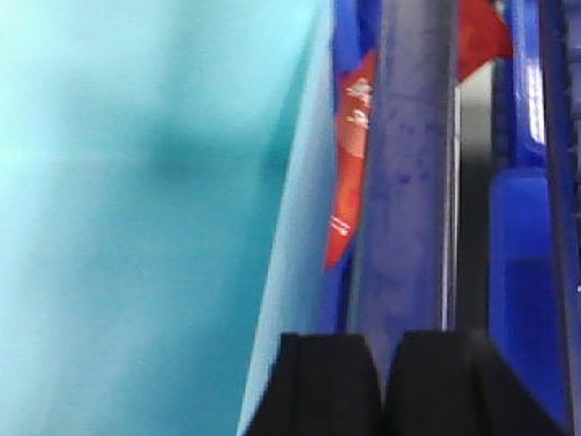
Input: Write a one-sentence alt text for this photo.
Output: A gripper's dark fingers point toward a red item with white markings, beside a pale blue surface and blue plastic containers.
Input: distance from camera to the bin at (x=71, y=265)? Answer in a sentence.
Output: The bin at (x=71, y=265) lies at roughly 13.5 inches from the camera.
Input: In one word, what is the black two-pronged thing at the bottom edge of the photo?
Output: Gripper
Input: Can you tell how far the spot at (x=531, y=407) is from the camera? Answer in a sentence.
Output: The z-distance from the camera to the spot at (x=531, y=407) is 3.6 inches.
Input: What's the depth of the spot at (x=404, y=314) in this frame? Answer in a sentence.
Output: By my estimate, the spot at (x=404, y=314) is 11.8 inches from the camera.
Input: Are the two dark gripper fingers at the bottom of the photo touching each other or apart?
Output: Slightly apart
